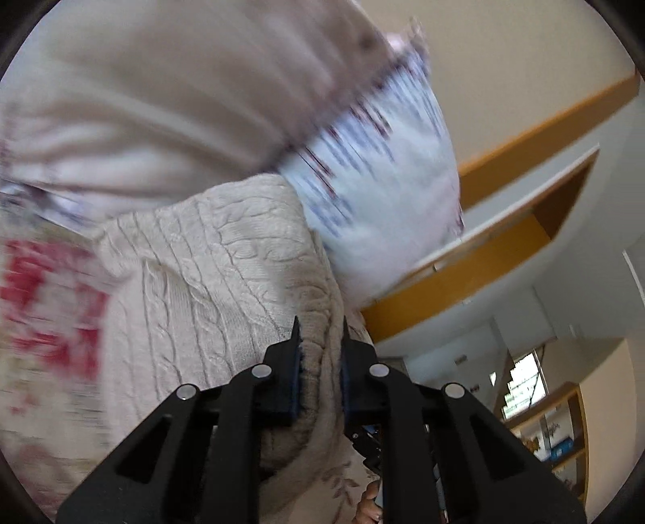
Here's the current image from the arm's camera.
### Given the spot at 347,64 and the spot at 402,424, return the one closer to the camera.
the spot at 402,424

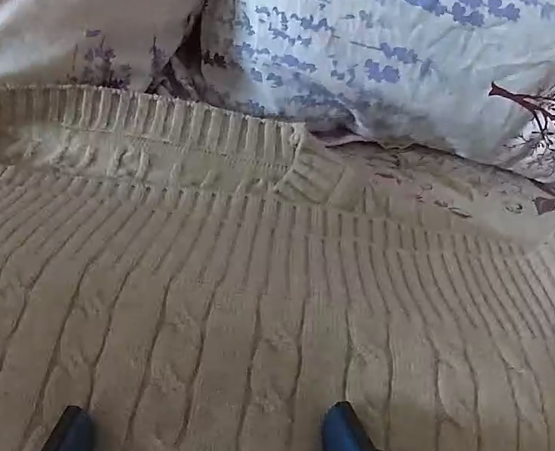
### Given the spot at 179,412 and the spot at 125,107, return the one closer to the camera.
the spot at 179,412

